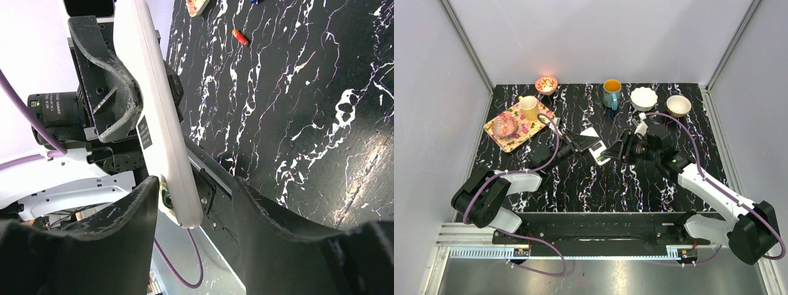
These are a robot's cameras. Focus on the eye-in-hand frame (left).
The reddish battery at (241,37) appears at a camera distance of 16.1 inches.
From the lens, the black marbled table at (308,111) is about 12.5 inches away.
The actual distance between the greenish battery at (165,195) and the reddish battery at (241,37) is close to 14.1 inches.
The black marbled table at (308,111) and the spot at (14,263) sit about 13.3 inches from each other.
